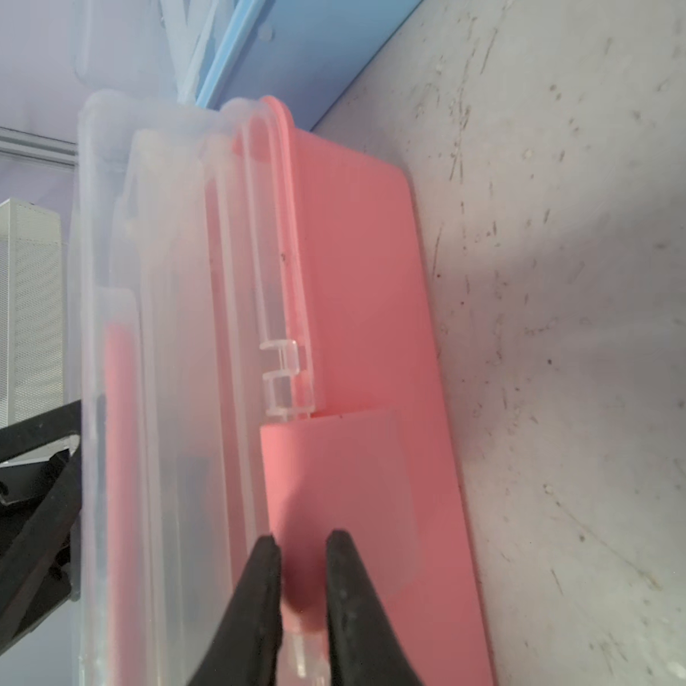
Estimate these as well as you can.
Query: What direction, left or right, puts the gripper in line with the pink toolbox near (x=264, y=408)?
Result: left
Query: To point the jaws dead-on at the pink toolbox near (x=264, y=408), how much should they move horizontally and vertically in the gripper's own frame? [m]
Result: left by 0.011 m, then up by 0.020 m
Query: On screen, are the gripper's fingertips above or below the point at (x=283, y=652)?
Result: above
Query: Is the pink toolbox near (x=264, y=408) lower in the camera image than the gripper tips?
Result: no
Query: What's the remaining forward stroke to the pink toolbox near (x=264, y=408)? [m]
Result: 0.030 m
